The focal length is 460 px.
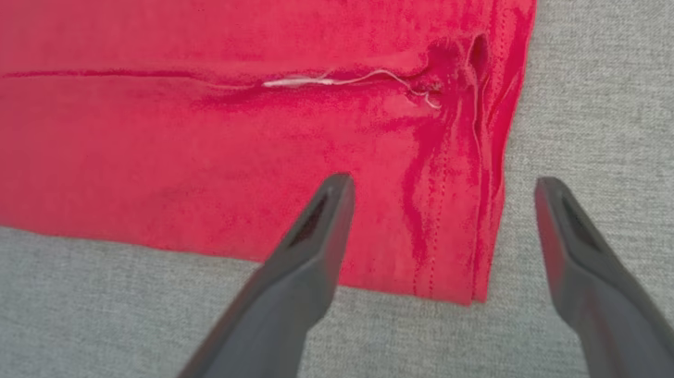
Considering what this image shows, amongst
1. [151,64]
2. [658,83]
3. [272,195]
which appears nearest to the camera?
[658,83]

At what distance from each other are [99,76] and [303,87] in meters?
0.098

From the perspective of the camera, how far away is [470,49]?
153 mm

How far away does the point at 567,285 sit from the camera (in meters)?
0.078

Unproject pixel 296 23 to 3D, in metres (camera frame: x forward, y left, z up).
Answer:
(0.189, 0.017, 0.069)

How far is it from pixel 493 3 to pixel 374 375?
0.141 m

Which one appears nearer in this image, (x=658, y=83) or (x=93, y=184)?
(x=658, y=83)

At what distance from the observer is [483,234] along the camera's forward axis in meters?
0.145

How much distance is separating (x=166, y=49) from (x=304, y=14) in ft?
0.213

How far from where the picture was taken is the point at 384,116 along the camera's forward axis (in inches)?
6.58

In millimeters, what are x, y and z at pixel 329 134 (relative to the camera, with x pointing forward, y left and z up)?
(175, 3, 21)

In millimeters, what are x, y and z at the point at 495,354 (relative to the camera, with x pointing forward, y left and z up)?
(149, -53, -55)

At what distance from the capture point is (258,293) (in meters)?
0.075

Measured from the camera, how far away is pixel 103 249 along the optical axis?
0.694 ft

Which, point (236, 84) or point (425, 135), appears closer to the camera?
point (425, 135)

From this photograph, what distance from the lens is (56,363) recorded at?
0.218 metres

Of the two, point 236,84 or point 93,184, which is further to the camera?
point 93,184

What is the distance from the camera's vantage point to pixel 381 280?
15.8cm

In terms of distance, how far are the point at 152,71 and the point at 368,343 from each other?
141 millimetres

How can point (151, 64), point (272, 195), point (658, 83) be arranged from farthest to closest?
1. point (151, 64)
2. point (272, 195)
3. point (658, 83)

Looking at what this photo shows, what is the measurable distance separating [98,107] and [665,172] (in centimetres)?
22.7

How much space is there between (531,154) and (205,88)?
0.434 ft

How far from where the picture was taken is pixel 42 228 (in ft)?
0.720
